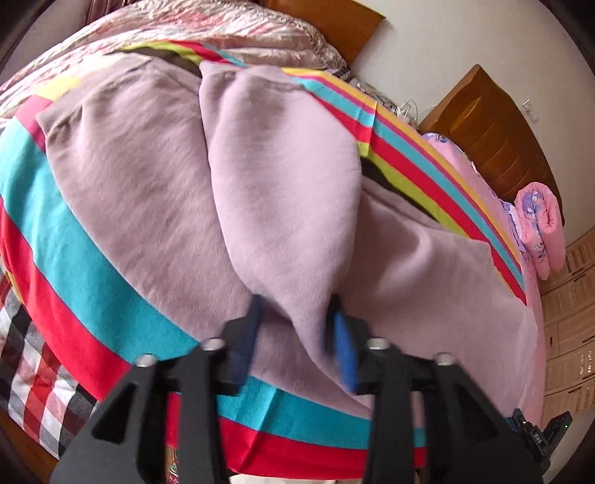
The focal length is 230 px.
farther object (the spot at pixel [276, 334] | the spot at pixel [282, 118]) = The spot at pixel [282, 118]
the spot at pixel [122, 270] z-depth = 4.4 inches
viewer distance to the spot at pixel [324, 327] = 4.3 inches
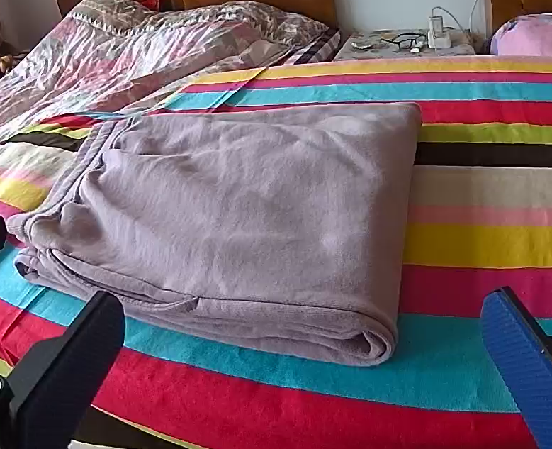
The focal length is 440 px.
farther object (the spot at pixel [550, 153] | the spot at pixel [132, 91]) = The spot at pixel [132, 91]
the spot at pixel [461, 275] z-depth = 11.2 inches
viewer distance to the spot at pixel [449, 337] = 9.7 inches
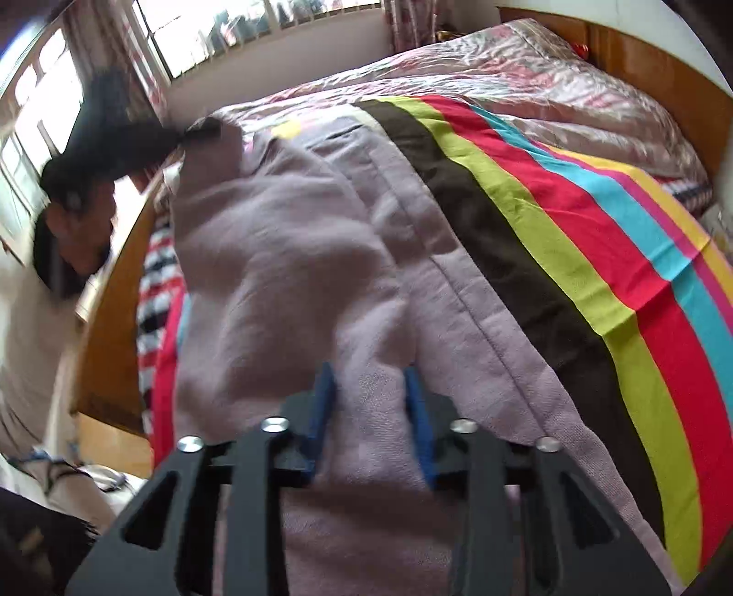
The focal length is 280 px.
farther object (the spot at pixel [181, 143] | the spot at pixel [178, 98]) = The spot at pixel [178, 98]
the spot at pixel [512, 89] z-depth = 27.3 inches
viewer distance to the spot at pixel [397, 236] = 6.7 inches
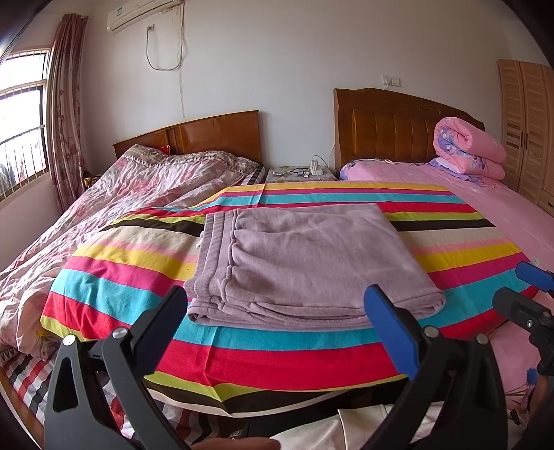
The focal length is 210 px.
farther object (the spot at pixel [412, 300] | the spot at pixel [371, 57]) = The spot at pixel [371, 57]
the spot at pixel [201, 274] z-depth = 10.3 inches
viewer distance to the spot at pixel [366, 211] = 15.1 inches
